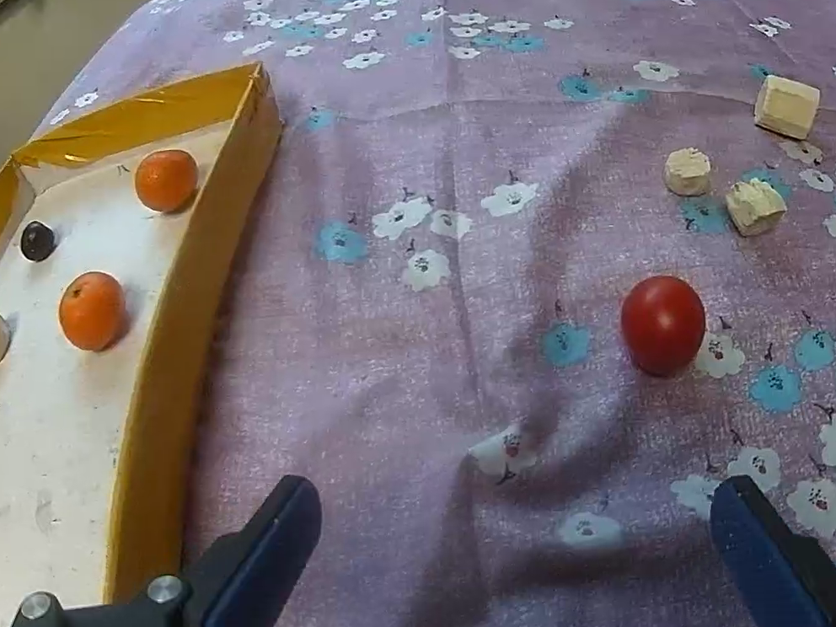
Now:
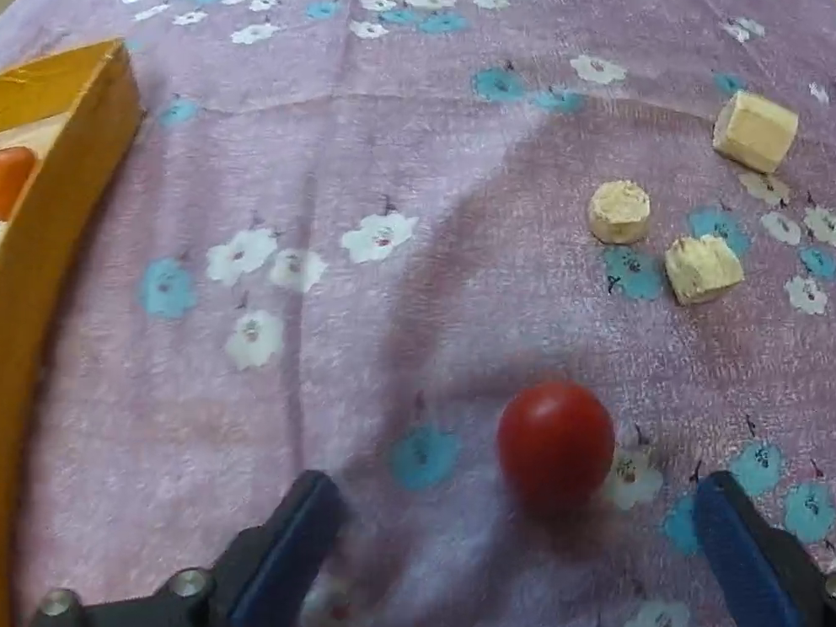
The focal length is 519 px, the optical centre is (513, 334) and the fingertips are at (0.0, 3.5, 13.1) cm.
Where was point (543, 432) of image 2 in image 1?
[655, 307]
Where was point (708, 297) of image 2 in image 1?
[762, 226]
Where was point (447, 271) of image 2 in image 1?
[566, 218]
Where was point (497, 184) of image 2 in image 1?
[594, 157]
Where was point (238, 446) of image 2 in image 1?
[416, 348]
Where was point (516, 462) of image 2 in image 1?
[635, 337]
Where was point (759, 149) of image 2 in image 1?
[791, 120]
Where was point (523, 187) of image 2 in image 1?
[613, 159]
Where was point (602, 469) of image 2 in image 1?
[699, 335]
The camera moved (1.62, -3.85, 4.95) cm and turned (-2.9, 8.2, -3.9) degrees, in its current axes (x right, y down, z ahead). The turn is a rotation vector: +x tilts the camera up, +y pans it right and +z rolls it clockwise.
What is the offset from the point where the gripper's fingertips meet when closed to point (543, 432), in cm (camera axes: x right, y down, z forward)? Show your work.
Same point in image 1: (655, 307)
Lens distortion: small
With the camera's turn undone = (655, 307) rotated by (2.9, -8.2, 3.9) degrees = (580, 289)
Shift in y = 289 − 432 = -143 px
Pixels from centre = 289 − 334 = -45 px
Depth = (focal length × move down − pixels from centre × move ahead) / shift = (519 × (-3.85) − (-45) × 4.95) / (-143) = (-1998.15 − (-222.75)) / (-143) = -1775.4 / (-143) = 12.4 cm
Right of the camera = (x − centre x) × depth / focal length = (543 − 513) × 12.4 / 519 = 0.7 cm
Down from the camera = (y − centre y) × depth / focal length = (432 − 334) × 12.4 / 519 = 2.3 cm
Offset = (right, down, depth) − fingertips = (0.7, 2.3, 12.4) − (0.0, 3.5, 13.1) = (0.7, -1.2, -0.7) cm
Is that point where the fingertips would close? maybe
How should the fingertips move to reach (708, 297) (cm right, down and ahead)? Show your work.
Same point in image 1: (762, 226)
Lens distortion: too large to triangulate
Depth by eye ≈ 16.5 cm
Right of the camera ≈ 6.5 cm
Down from the camera ≈ -1.3 cm
Offset = (right, down, depth) − fingertips = (6.5, -1.3, 16.5) − (0.0, 3.5, 13.1) = (6.5, -4.8, 3.4) cm
Is that point where the fingertips would close? no
